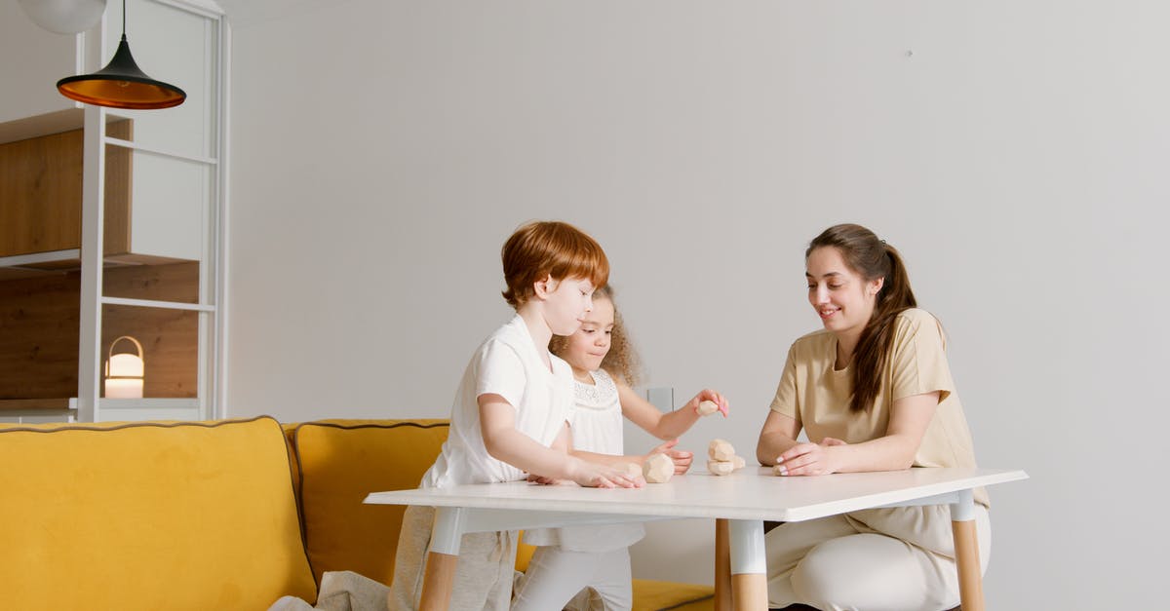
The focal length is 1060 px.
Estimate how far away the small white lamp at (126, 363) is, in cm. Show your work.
Edge pixels: (124, 335), (124, 399)
Real span: about 27.5 cm
Span in pixels = 399 - 335 = 64 px
Depth = focal length * real span / span in pixels = 1060 * 27.5 / 64 = 455.5 cm
